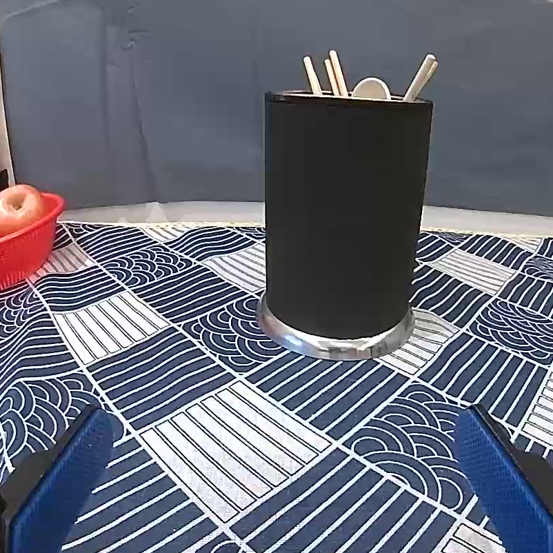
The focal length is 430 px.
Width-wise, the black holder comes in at 97 millimetres.
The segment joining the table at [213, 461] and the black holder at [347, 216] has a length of 150 millimetres.
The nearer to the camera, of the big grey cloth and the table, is the table.
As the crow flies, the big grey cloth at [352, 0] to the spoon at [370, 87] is 233 millimetres.
